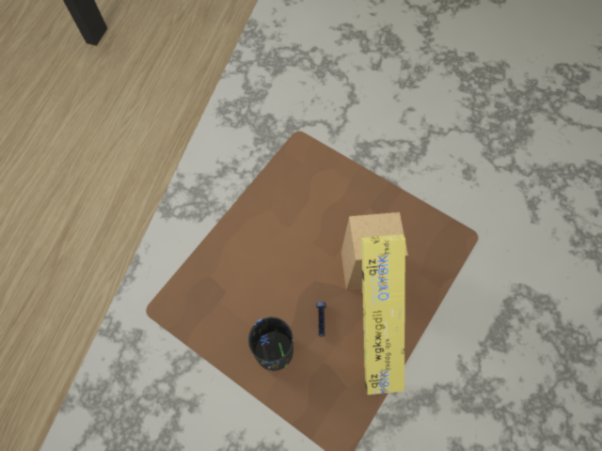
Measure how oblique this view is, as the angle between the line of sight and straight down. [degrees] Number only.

24

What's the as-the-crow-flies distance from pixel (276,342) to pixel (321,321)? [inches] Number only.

2

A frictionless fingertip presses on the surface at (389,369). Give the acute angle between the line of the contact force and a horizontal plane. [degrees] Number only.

47

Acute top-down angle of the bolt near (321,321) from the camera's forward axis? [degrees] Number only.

0

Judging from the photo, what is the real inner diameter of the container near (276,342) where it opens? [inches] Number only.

2

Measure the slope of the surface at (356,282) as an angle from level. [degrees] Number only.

90

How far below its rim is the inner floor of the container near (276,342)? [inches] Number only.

3

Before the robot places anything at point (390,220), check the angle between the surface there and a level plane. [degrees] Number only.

0

